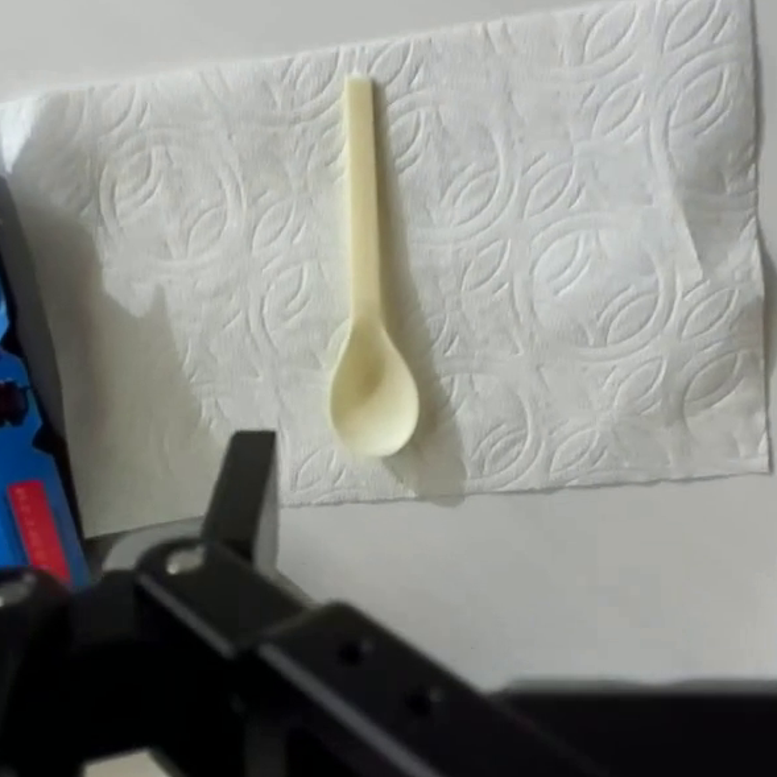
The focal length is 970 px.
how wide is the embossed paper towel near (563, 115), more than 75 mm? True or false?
true
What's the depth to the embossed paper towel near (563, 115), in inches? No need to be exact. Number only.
14
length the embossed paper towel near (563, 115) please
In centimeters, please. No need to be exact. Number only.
27
